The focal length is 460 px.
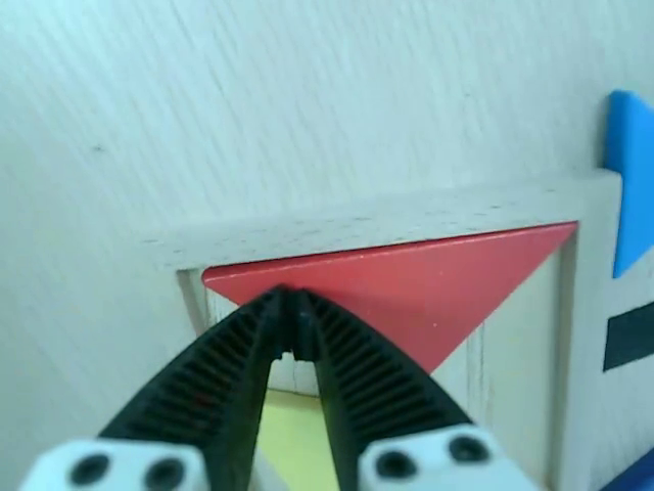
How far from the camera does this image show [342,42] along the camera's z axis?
0.106m

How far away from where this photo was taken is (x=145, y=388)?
9.0 cm

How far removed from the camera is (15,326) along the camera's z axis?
0.133 meters

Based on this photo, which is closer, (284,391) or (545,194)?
(545,194)

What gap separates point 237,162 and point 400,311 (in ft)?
0.193

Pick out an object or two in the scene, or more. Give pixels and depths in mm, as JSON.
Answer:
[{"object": "tray", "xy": [388, 219], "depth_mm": 119}]

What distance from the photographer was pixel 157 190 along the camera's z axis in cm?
11.8

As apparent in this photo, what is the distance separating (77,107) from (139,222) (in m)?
0.031

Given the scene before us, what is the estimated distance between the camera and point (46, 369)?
0.455 feet

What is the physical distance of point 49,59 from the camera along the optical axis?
106mm

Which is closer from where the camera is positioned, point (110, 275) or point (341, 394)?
point (341, 394)

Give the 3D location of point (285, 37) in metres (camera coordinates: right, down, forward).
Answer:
(-0.008, -0.046, 0.105)

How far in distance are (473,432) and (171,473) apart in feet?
0.164

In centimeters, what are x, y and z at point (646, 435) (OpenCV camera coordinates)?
(10.7, 6.4, 15.2)

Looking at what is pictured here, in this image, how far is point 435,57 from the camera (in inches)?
4.24

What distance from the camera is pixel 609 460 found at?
15.6 centimetres

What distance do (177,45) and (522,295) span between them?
10.9cm

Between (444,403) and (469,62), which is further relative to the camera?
(469,62)
